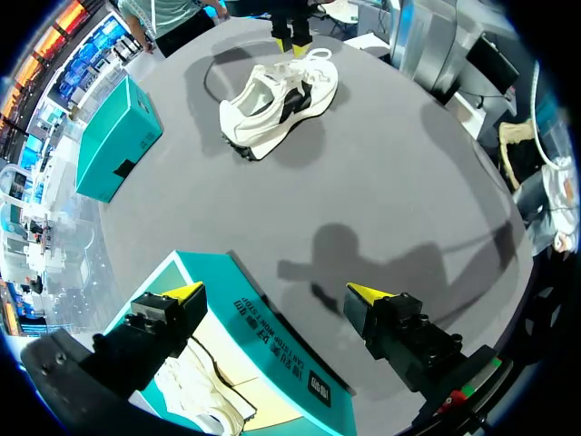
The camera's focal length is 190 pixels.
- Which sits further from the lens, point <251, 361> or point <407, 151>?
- point <407, 151>
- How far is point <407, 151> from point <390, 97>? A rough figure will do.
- approx. 15 cm
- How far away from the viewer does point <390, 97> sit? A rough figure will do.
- approx. 33 cm
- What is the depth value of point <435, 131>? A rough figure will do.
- approx. 30 cm
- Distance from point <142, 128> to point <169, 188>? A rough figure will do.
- approx. 20 cm
